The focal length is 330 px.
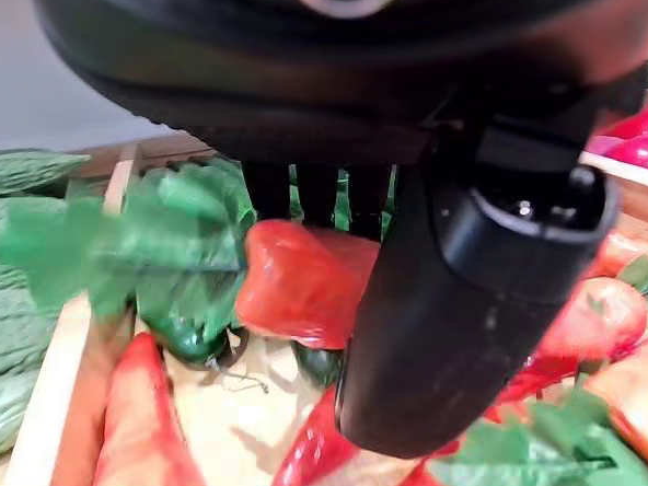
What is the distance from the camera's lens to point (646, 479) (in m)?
0.09

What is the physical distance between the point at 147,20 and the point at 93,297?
169mm

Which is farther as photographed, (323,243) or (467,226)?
(323,243)

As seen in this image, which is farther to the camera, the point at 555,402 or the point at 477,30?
the point at 555,402

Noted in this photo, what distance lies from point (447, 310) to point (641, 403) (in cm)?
10.4

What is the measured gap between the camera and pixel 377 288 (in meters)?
0.07

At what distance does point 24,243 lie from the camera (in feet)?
0.51

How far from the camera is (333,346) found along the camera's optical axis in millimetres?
102

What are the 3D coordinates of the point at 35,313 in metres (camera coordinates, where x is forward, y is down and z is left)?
(0.208, 0.043, 0.173)

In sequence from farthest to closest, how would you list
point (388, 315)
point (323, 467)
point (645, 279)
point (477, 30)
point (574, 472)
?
point (645, 279) > point (323, 467) > point (574, 472) > point (388, 315) > point (477, 30)

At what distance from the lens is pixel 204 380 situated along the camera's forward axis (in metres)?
0.17

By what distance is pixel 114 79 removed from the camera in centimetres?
5.4

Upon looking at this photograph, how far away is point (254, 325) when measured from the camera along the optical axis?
0.320ft

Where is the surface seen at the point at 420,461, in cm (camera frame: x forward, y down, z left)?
(11.0, 7.6, -3.4)

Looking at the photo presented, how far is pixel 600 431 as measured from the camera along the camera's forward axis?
0.329 ft

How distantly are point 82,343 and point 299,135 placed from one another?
0.15 meters

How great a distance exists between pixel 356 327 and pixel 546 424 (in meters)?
0.08

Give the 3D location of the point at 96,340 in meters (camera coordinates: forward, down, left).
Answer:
(0.161, 0.046, 0.106)

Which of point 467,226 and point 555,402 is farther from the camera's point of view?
point 555,402

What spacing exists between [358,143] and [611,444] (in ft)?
0.40

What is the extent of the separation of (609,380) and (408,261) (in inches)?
4.57

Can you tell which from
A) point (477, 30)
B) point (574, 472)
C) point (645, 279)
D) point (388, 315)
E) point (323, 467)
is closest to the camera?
point (477, 30)

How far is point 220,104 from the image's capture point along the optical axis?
5.6cm
